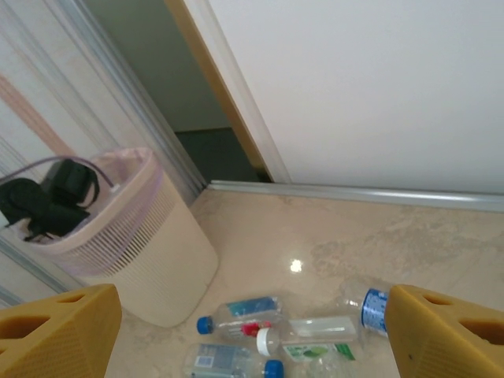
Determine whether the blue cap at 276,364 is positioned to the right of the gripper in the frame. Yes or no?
yes
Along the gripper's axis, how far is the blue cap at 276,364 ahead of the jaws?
Still 8.6 inches.
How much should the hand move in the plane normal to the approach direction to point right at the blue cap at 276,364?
Shift 1.4 inches right and 14.2 inches down.
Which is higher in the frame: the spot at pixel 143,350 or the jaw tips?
The jaw tips are higher in the frame.
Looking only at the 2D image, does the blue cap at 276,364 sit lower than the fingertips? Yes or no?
Yes.
